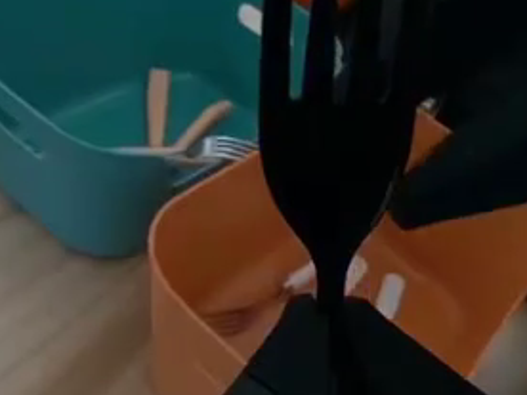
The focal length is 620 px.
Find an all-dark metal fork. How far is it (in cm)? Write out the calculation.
Position in the image: (337, 130)
Edge pixels: (262, 87), (415, 98)
Size in the image = √((415 − 262)² + (98 − 87)²) = 153 px
Physical size ≈ 2.3 cm
Depth = focal length × physical size / size in the image = 620 × 2.3 / 153 = 9.3 cm
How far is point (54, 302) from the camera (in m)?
0.405
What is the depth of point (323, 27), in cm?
9.0
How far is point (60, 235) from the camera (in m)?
0.421
